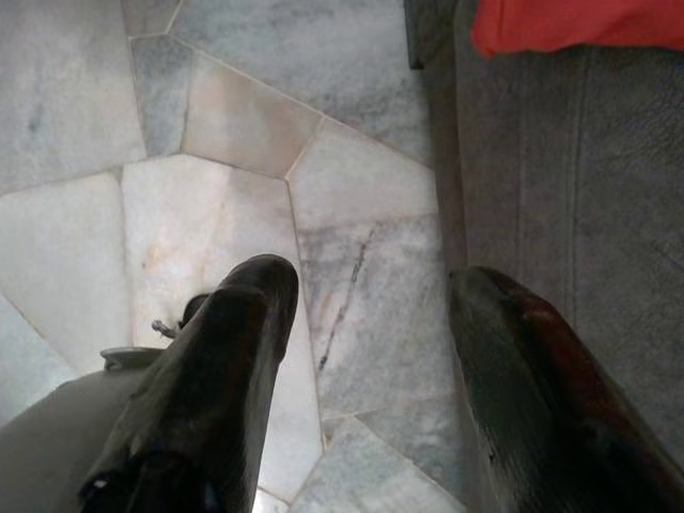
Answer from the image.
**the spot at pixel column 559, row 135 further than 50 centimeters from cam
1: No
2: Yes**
1: No

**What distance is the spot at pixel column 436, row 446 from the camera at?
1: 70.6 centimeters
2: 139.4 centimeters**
1: 70.6 centimeters

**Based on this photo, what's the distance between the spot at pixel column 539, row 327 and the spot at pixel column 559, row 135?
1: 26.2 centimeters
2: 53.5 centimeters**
1: 26.2 centimeters

